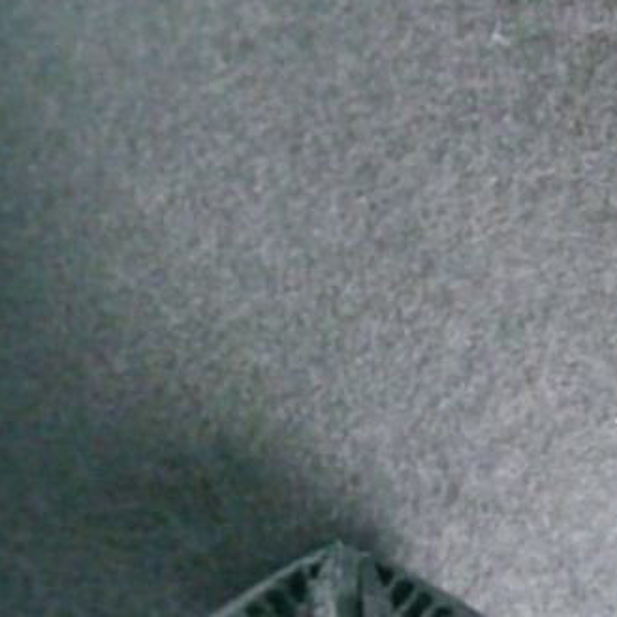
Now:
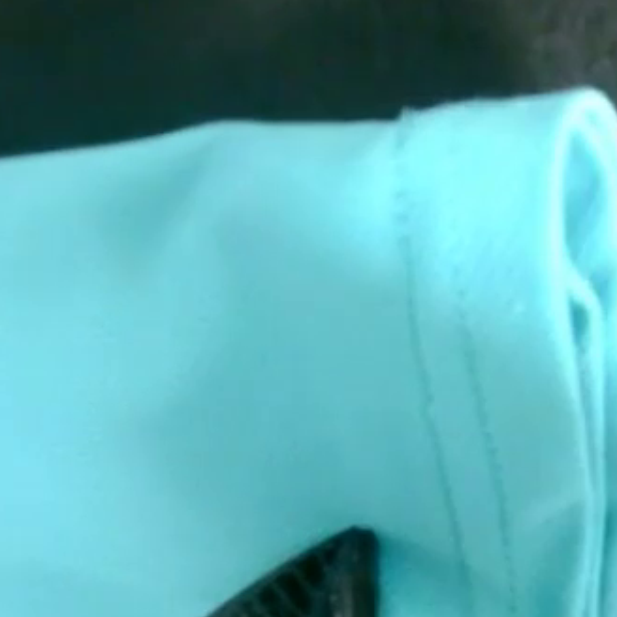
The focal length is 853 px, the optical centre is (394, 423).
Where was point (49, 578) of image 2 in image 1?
out of view
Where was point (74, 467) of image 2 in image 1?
out of view
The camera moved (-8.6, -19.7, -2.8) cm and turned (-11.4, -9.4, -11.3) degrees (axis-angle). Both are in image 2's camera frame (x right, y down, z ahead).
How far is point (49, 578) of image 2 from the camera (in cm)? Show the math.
Match in image 1: out of view, so can't triangulate
Depth by eye ~ 13.3 cm
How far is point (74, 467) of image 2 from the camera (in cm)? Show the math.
Match in image 1: out of view, so can't triangulate
Depth by eye ~ 13.1 cm
